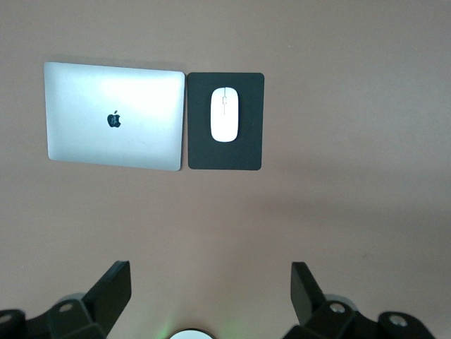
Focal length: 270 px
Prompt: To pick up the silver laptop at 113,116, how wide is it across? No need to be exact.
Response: 208 mm

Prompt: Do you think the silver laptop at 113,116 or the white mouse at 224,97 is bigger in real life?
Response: the silver laptop

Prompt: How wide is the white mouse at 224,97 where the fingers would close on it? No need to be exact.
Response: 58 mm

